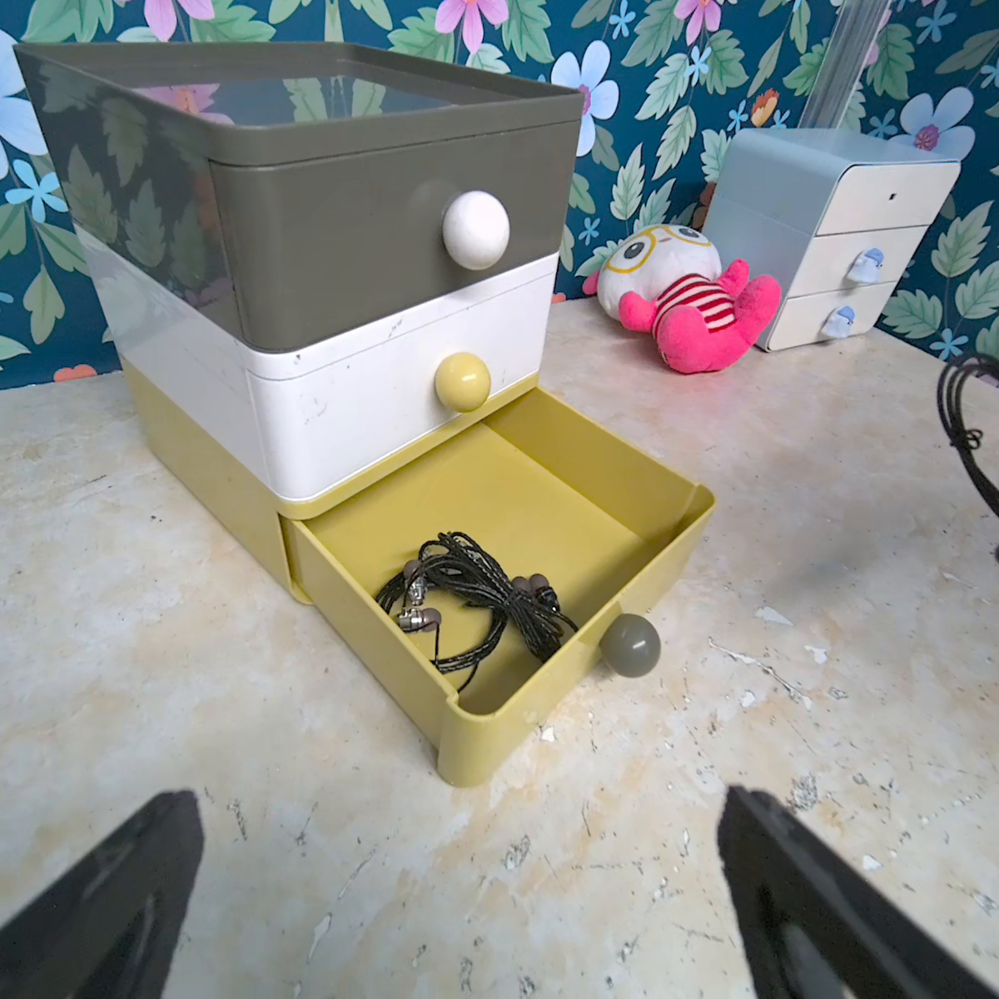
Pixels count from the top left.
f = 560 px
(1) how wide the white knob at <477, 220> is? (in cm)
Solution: 2.8 cm
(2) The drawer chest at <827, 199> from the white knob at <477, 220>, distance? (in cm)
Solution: 42.4 cm
